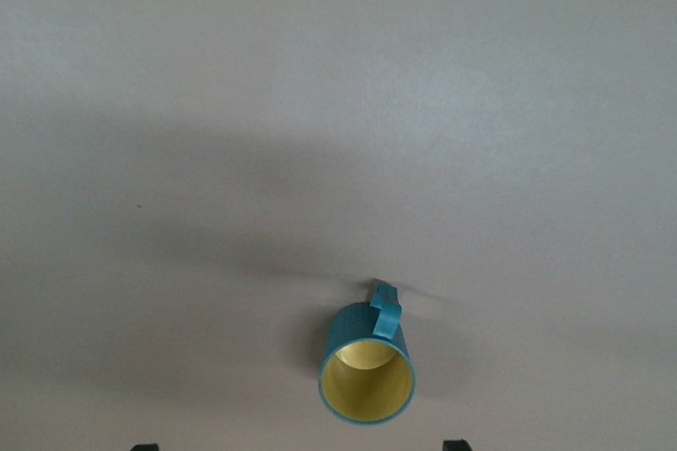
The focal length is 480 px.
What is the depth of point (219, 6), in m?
0.412
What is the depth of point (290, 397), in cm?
51.7
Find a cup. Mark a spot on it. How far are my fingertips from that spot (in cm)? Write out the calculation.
Where the fingertips would meet: pixel (305, 447), depth: about 16.4 cm
Cup: pixel (367, 376), depth: about 48.7 cm
Forward = object depth - fingertip depth = 48.7 - 16.4 = 32.3 cm
Right of the fingertips: about 4.2 cm
Down from the fingertips: about 4.4 cm
Total distance = sqrt(forward^2 + right^2 + down^2) = sqrt(32.3^2 + 4.2^2 + 4.4^2) = 32.9 cm
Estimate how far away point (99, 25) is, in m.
0.422
